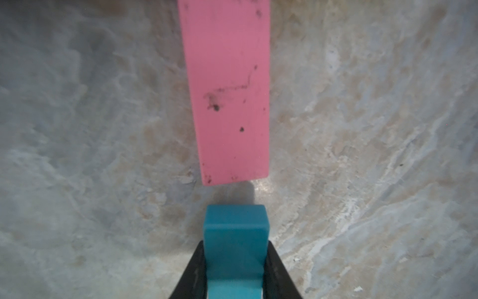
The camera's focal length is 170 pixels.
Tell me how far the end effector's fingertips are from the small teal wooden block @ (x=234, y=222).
The gap between the jaw tips and the small teal wooden block @ (x=234, y=222) is about 2.9 centimetres.
